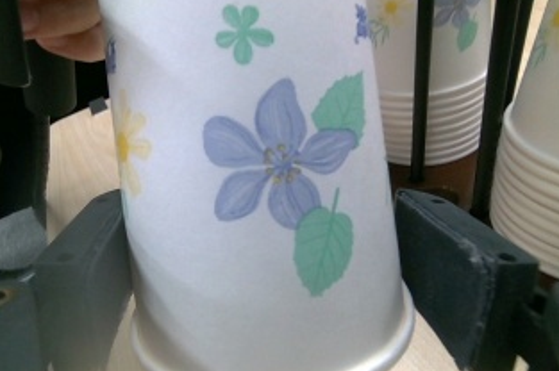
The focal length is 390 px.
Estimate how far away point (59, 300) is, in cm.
5.8
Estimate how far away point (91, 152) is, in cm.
37.6
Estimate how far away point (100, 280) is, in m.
0.062
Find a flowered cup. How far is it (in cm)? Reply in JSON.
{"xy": [272, 321], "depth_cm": 5.8}
